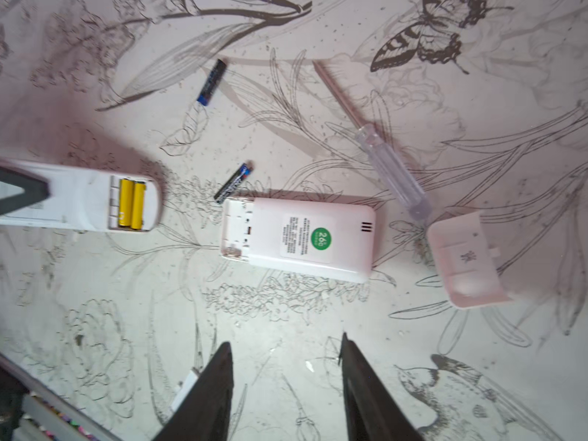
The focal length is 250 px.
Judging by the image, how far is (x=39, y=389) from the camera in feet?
1.01

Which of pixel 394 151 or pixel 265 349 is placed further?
pixel 265 349

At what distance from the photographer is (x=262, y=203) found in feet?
0.67

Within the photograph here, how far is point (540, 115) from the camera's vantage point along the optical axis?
6.49 inches

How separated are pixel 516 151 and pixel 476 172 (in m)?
0.03

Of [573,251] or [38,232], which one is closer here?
[573,251]

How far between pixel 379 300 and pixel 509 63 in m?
0.18

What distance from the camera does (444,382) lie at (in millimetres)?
177

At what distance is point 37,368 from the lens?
1.025ft

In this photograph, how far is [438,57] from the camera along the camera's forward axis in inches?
7.21

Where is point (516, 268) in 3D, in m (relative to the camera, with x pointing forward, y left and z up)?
(0.167, -0.143, -0.029)

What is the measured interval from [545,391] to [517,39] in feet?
0.70

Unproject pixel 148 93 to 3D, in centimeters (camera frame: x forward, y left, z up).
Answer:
(26.8, 16.3, 13.3)

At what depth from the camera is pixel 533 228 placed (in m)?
0.17

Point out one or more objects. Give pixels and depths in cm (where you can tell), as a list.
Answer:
- white remote control (75,204): 22.1 cm
- pink cover plate (466,260): 17.1 cm
- pink-white remote control (297,237): 19.2 cm
- clear-handled screwdriver (389,171)

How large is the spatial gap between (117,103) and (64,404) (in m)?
0.34

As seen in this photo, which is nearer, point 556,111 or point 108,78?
point 556,111

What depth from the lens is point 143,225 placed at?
24.7 cm
